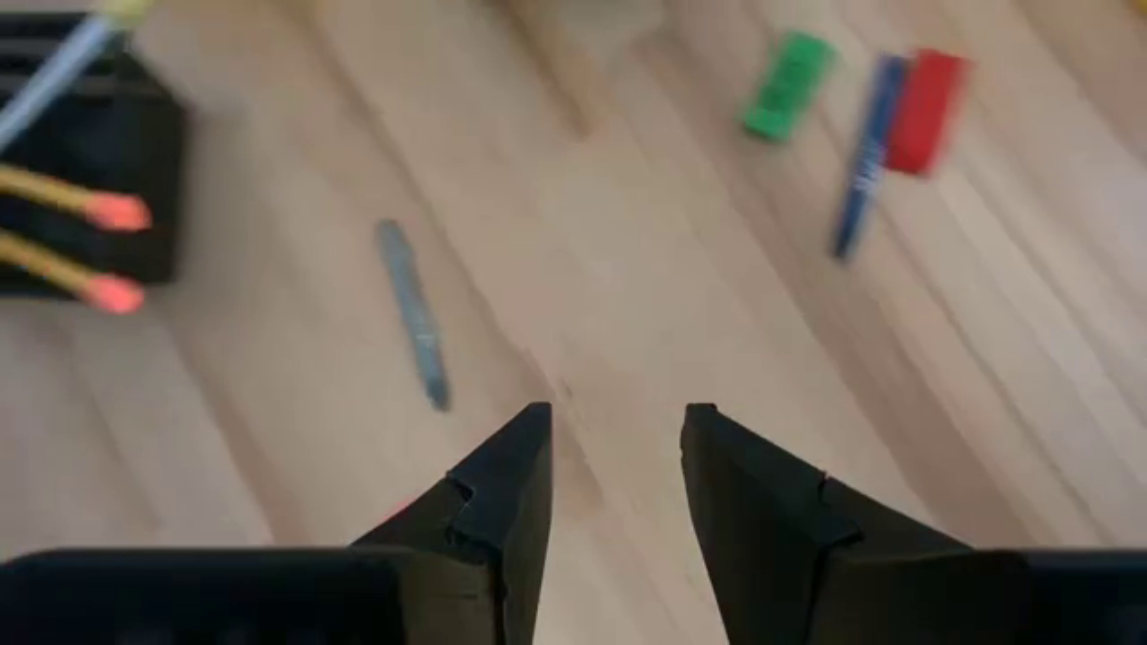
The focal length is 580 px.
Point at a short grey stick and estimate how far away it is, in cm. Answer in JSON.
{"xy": [414, 337], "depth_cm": 25.9}
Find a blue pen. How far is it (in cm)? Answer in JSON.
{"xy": [864, 151], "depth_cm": 24.1}
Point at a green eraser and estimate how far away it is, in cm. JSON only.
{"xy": [789, 83], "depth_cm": 24.4}
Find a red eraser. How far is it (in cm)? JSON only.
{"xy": [923, 108], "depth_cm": 23.8}
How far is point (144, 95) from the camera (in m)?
0.236
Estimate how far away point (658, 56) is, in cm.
25.6
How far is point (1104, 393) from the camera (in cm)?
22.9
